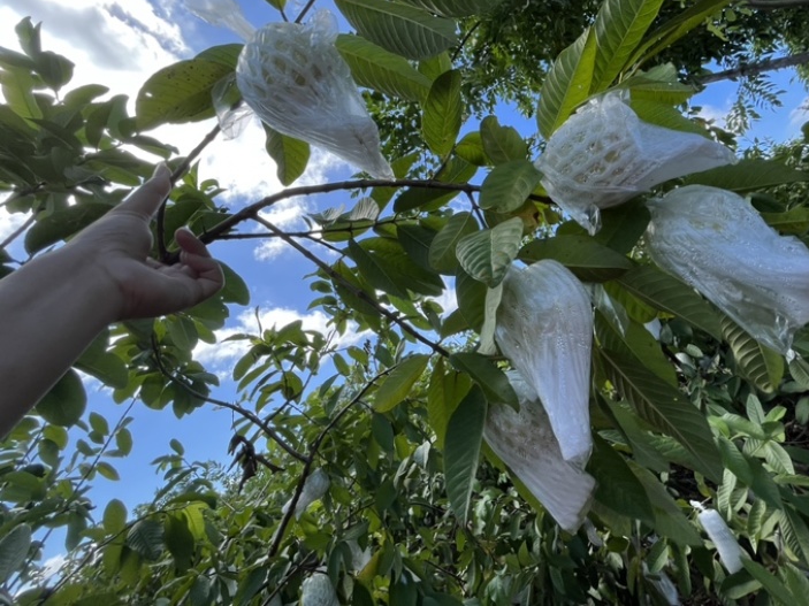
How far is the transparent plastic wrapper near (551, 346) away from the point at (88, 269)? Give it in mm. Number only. 464
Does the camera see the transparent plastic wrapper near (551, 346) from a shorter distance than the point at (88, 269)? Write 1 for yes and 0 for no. 1
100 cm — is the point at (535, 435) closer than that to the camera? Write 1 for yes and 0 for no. 1
